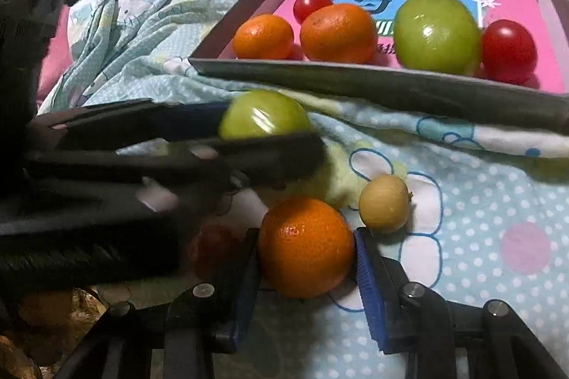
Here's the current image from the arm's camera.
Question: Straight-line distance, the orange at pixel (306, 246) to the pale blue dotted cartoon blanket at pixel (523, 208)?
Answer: about 8.7 centimeters

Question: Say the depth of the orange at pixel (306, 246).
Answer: about 9.7 centimeters

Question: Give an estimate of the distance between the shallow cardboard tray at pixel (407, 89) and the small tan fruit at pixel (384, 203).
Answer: about 4.6 centimeters

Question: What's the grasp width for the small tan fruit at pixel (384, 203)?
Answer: about 2.2 centimeters

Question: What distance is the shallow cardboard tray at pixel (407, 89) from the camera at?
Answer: about 10.8 centimeters

